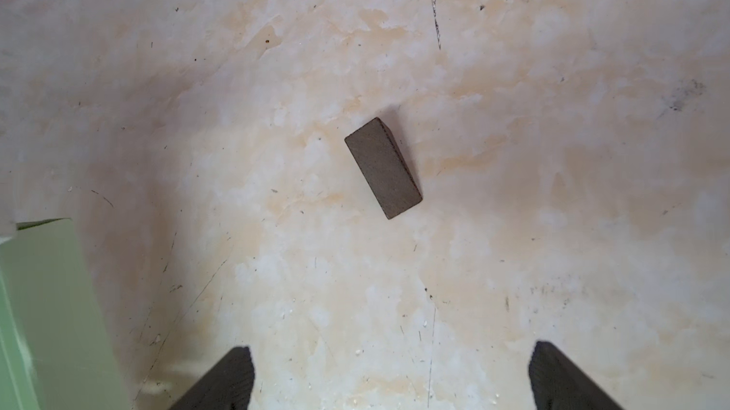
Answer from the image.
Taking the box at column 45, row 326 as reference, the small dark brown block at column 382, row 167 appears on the right side in the photo.
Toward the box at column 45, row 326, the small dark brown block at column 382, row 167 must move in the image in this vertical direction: down.
